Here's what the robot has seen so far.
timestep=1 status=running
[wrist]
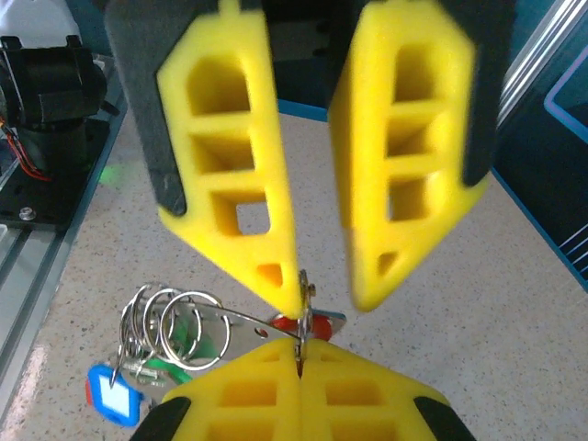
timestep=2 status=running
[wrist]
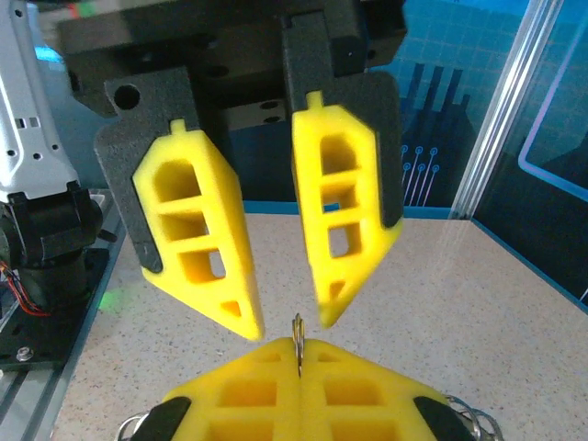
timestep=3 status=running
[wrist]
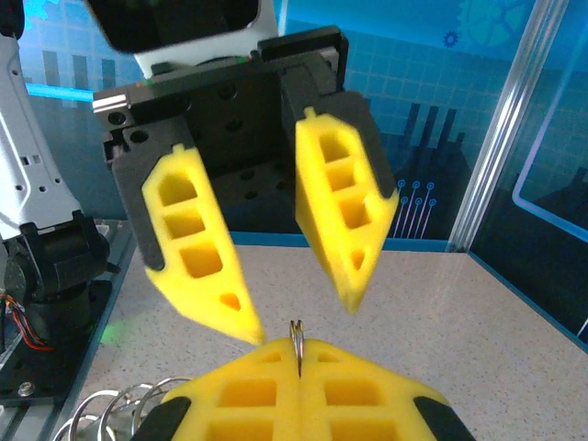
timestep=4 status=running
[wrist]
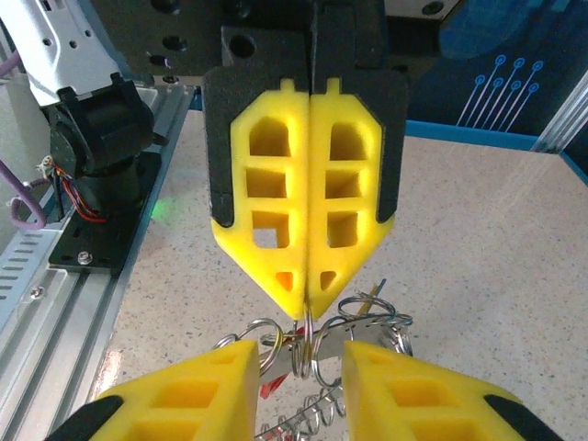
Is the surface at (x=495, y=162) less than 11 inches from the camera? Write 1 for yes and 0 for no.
0
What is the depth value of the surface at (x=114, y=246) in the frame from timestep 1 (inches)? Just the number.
14.5
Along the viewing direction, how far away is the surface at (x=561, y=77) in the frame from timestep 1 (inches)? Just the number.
26.6
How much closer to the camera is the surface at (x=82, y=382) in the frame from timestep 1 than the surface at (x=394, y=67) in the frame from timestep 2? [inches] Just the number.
16.4
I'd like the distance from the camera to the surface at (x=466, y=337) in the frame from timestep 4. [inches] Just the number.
14.9
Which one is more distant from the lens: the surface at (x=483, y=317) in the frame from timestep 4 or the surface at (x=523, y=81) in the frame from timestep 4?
surface at (x=523, y=81) in the frame from timestep 4
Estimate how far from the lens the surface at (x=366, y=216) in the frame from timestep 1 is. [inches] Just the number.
2.8
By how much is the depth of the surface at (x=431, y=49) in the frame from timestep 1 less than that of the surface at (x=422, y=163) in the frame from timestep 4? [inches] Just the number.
21.1
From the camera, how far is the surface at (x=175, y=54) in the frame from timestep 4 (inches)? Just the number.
4.0
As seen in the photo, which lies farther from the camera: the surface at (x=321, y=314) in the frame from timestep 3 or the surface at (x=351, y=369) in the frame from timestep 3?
surface at (x=321, y=314) in the frame from timestep 3
